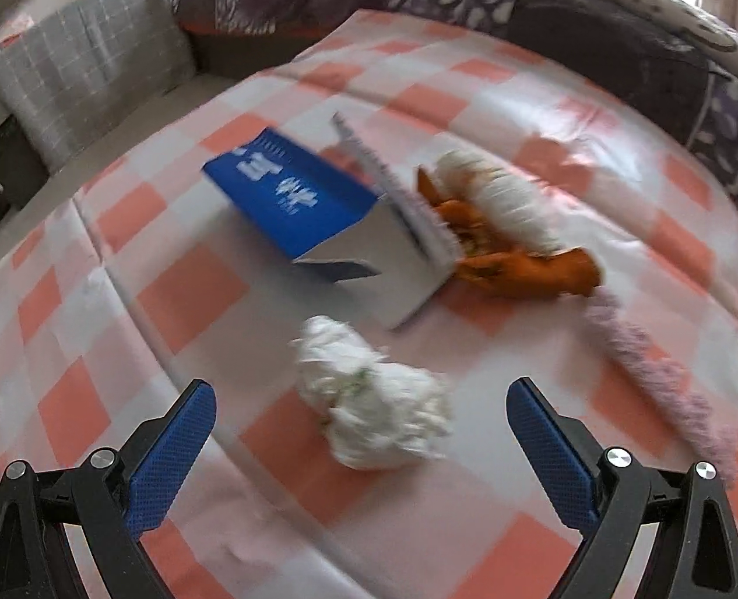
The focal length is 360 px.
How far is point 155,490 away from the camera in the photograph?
0.217ft

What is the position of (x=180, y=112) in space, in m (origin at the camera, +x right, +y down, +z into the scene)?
(-0.576, -0.567, 0.880)

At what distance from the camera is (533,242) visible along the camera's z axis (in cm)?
16.5

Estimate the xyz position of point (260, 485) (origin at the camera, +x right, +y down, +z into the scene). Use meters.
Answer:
(-0.046, 0.080, 0.135)

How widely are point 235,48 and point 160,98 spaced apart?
0.398 m

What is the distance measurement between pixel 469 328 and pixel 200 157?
24.5cm

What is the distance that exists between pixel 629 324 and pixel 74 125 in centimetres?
139.8

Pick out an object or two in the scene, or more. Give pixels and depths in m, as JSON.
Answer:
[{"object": "pink fuzzy strip", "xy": [655, 370], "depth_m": 0.134}, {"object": "white wad", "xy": [498, 194], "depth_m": 0.174}, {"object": "crumpled white tissue", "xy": [375, 399], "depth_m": 0.120}, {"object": "table", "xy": [177, 287], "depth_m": 0.191}]

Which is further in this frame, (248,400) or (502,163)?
(502,163)

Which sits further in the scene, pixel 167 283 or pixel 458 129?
pixel 458 129

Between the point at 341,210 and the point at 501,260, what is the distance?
79 mm

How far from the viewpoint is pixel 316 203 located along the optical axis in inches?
6.75

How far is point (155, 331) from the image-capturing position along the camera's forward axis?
6.94 inches

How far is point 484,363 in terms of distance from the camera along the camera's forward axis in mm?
157

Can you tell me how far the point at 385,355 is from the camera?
16.3 centimetres

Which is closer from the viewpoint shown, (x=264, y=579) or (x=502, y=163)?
(x=264, y=579)

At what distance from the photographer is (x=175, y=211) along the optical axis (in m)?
0.226

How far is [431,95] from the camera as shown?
26.7cm
